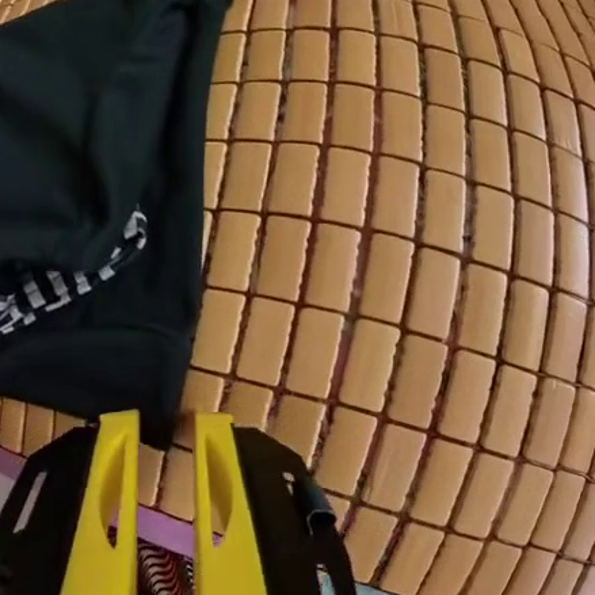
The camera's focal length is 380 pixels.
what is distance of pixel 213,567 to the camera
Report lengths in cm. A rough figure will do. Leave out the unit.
6
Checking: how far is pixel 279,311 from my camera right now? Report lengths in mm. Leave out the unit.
185
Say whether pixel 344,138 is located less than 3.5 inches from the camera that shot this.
Nope.
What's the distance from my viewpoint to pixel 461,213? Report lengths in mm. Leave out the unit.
189
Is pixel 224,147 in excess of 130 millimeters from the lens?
Yep.
